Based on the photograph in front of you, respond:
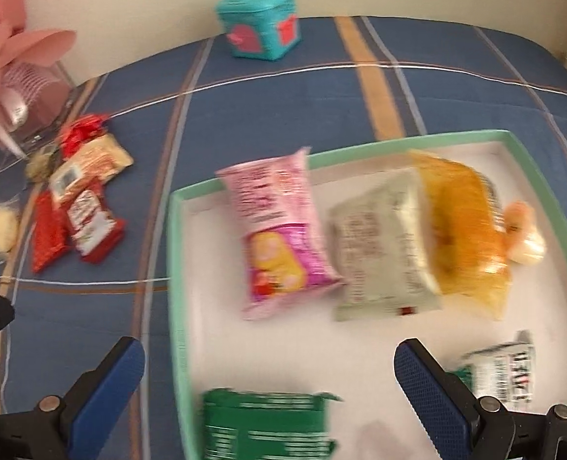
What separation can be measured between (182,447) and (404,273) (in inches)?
7.07

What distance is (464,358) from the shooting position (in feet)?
0.47

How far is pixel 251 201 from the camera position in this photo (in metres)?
0.18

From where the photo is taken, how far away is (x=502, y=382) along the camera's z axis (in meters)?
0.12

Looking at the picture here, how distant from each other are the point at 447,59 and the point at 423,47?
0.04 meters

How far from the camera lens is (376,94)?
27.4 cm

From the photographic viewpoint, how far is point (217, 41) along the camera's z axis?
15.20 inches

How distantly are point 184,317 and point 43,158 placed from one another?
322mm

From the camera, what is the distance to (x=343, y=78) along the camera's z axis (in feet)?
0.95

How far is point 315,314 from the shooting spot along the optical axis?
0.19m

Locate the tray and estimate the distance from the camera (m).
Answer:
(182, 346), 0.168 m

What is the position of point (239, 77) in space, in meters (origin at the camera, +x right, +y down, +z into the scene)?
(-0.049, -0.179, 0.320)

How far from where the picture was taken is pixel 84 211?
0.777 feet

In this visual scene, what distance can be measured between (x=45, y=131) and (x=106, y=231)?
1.090 feet

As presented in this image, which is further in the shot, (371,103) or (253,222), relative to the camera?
(371,103)

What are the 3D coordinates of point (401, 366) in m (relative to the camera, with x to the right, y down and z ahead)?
(0.043, 0.047, 0.094)

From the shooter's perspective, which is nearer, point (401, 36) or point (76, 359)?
point (76, 359)

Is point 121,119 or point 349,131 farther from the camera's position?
point 121,119
